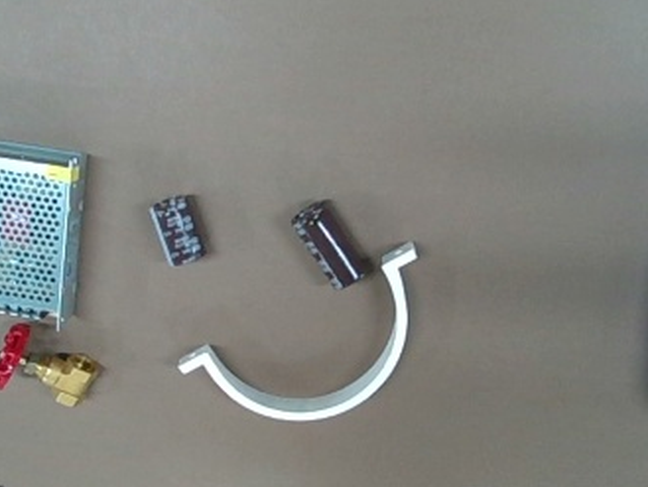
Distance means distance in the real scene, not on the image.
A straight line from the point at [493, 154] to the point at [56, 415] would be 0.401 meters long.
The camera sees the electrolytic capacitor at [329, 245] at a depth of 0.552 meters.
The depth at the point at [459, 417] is 0.609 meters.
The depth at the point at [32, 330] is 0.593 meters.
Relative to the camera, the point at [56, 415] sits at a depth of 0.612 meters.
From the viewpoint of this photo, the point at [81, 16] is 0.538 meters away.
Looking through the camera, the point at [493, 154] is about 0.562 meters away.
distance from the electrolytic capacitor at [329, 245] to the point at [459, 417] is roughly 0.180 meters
